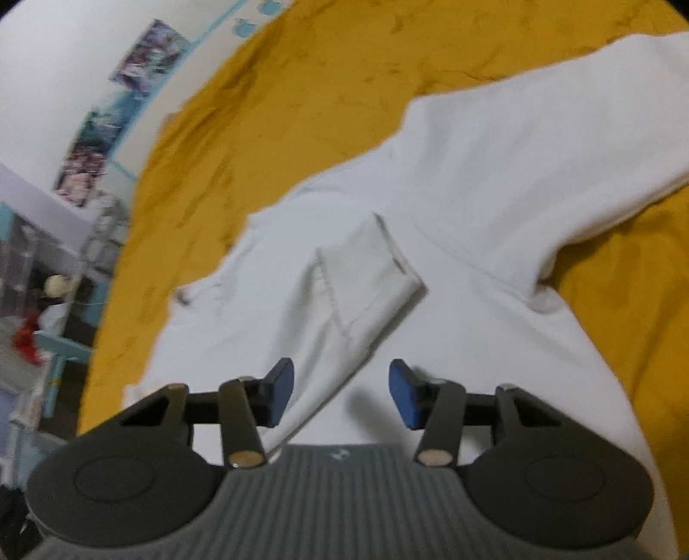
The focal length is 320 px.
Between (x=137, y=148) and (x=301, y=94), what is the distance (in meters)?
1.449

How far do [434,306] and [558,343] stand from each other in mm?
79

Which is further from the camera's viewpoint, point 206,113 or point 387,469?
point 206,113

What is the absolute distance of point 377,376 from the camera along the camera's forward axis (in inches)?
7.57

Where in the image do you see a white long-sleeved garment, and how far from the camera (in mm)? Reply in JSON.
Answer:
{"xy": [495, 181], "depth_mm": 186}

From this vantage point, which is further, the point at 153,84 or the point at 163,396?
the point at 153,84

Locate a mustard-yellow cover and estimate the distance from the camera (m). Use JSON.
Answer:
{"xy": [302, 108], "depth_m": 0.574}

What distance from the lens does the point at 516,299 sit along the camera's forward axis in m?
0.150

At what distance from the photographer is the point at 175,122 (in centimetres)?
124.0

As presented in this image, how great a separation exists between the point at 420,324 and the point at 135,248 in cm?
133.2

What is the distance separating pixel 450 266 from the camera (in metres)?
0.191

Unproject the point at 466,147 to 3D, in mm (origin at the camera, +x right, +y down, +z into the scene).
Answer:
(93, -110, 214)

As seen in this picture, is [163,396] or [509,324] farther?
[509,324]

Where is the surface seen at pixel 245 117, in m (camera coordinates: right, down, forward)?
(-0.342, -0.613, 0.981)

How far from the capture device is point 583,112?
0.156 metres

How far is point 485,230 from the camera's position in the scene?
0.179m

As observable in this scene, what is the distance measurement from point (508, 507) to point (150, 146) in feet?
6.747

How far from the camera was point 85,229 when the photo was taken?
1684 millimetres

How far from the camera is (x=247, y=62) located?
1.089 m
